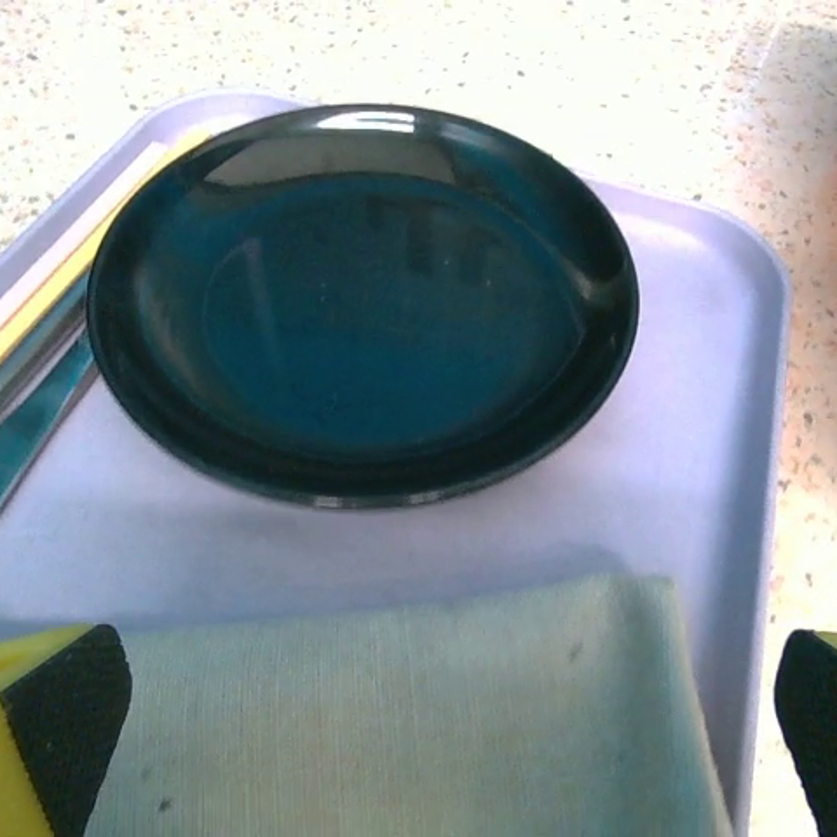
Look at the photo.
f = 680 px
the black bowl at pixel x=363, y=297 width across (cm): 14.6
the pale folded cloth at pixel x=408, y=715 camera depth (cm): 12.7
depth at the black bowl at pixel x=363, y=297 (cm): 19.9
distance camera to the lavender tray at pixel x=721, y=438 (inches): 7.3
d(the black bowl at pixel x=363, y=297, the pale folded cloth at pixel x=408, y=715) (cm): 11.8
